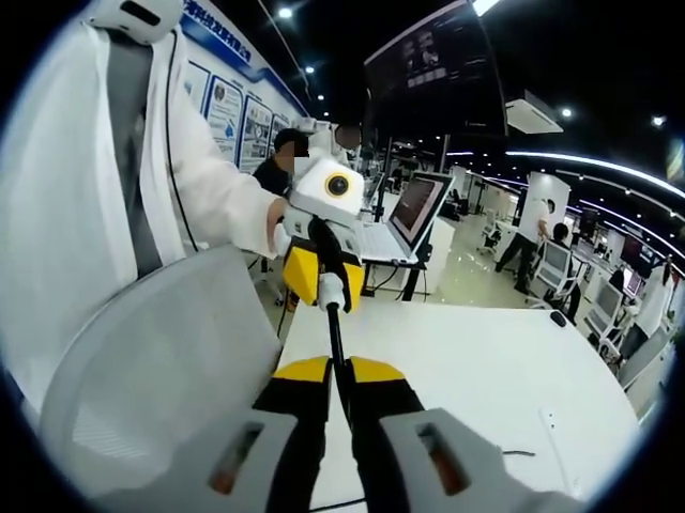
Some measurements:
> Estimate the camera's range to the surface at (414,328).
541 millimeters
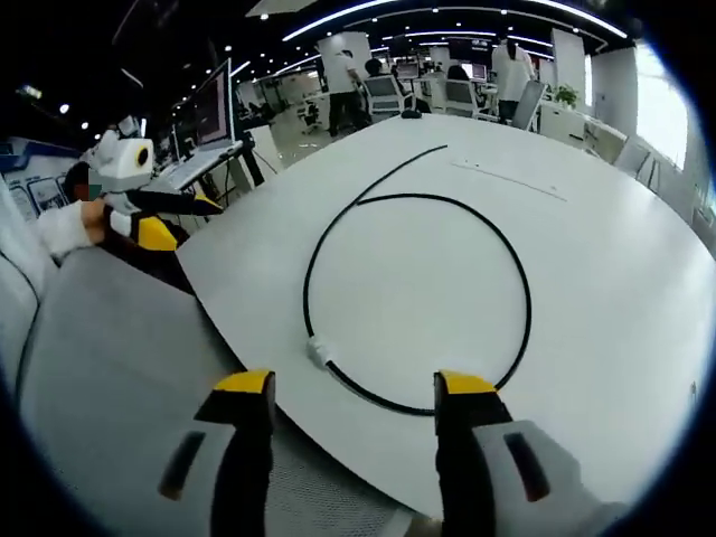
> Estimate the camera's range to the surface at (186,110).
2874 millimeters
